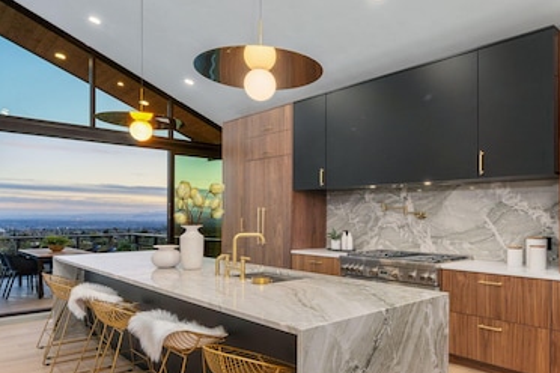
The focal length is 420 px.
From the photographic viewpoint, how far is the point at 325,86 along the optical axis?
188 inches

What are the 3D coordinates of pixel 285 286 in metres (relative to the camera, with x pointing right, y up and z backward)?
(0.02, -0.55, -2.31)

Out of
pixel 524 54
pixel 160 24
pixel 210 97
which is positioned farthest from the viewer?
pixel 210 97

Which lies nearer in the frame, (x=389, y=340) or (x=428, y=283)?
(x=389, y=340)

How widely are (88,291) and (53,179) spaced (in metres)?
2.84

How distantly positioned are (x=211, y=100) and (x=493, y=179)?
3.39m

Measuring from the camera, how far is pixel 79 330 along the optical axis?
3774 millimetres

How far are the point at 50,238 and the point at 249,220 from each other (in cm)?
252

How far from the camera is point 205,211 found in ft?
19.8

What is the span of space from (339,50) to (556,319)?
276 cm

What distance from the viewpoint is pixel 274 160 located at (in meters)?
5.01

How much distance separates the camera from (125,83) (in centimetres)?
532

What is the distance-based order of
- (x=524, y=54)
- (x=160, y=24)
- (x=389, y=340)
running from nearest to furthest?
1. (x=389, y=340)
2. (x=524, y=54)
3. (x=160, y=24)

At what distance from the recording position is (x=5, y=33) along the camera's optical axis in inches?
172

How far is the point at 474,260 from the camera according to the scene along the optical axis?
3966mm

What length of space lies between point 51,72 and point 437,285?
462 cm

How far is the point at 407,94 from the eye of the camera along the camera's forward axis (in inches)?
155

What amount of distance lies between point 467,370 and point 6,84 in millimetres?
5201

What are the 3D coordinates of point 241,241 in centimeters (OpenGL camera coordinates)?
(-51, -70, -526)

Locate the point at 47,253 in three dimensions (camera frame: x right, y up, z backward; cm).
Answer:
(-279, -80, -464)

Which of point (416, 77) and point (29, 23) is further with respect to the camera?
point (29, 23)

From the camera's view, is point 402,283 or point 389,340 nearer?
point 389,340

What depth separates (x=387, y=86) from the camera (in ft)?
13.4
